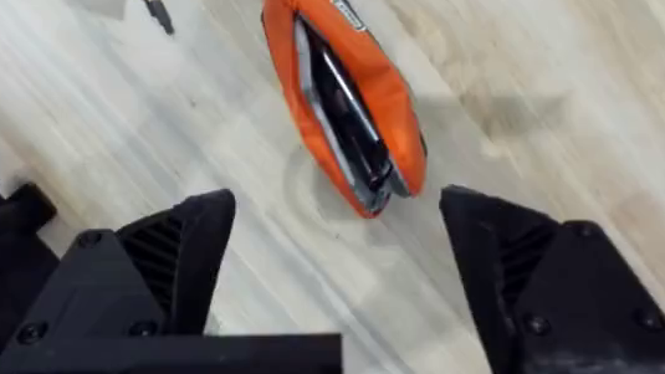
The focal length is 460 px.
* **camera depth of the spot at 653,137:** 43.0 centimeters
* **the spot at 419,307 camera depth:** 49.2 centimeters
* **the spot at 523,16 ↔ the spot at 634,56 distance:** 10.9 centimeters
* **depth to the spot at 602,81:** 42.3 centimeters
